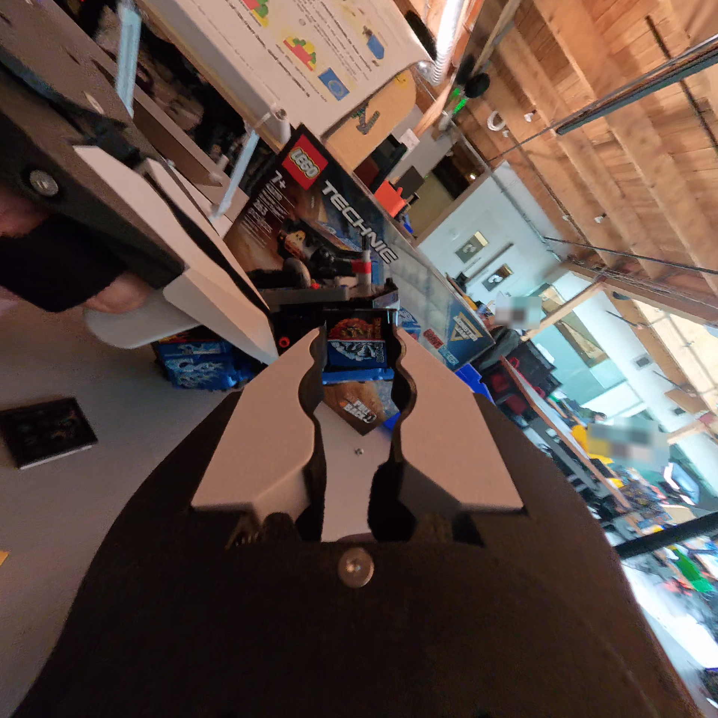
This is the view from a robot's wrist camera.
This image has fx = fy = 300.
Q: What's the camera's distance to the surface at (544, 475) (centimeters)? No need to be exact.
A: 7cm.
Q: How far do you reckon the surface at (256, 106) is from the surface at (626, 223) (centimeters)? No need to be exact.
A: 625cm.
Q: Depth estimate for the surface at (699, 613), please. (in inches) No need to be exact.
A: 144in.
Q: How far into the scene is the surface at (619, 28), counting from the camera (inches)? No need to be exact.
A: 113in.
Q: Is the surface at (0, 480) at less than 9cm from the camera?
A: Nope.
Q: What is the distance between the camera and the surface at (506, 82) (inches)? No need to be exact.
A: 185in.
